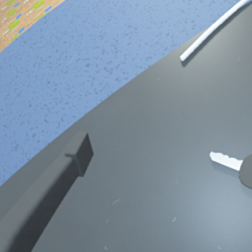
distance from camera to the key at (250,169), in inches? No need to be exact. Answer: 6 inches
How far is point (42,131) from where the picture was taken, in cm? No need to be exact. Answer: 25 centimetres
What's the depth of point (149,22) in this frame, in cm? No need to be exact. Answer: 25 centimetres
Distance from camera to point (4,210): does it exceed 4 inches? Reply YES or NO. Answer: YES
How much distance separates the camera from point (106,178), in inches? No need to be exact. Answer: 8 inches
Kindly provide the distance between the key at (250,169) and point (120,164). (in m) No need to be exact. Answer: 0.10 metres
